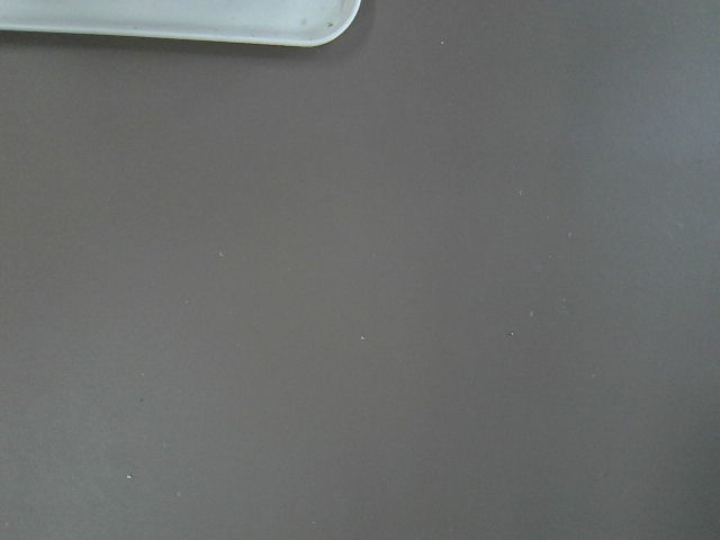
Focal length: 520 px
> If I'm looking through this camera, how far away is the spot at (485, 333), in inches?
14.9 inches.
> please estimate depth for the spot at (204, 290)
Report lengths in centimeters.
36.3 centimeters.
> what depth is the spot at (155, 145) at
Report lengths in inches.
13.6 inches.
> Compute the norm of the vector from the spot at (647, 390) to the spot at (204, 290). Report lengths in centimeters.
33.3 centimeters.
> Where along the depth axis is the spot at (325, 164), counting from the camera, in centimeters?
35.3 centimeters.
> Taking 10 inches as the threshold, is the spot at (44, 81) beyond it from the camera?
Yes.
